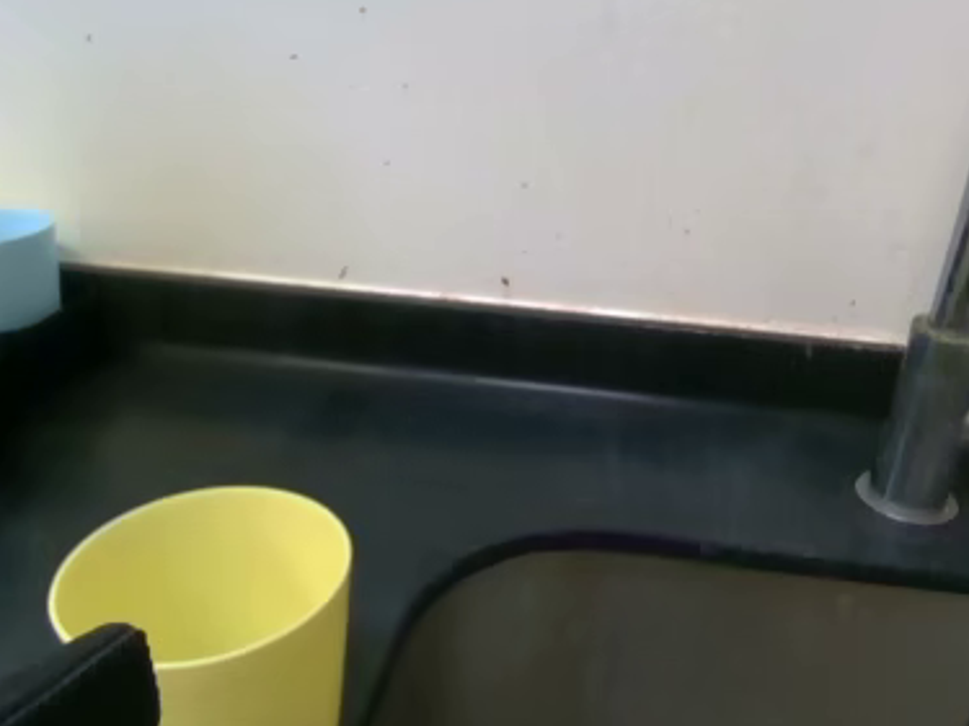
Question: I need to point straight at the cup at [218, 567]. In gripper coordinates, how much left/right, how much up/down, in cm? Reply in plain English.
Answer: Shift 11.2 cm to the left and 9.8 cm down.

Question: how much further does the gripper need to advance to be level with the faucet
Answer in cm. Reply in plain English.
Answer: Close to 26.5 cm.

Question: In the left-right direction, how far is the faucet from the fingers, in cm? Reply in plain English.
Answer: Probably 17.0 cm to the right.

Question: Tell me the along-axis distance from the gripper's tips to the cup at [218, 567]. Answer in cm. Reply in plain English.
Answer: Estimated 12.9 cm.

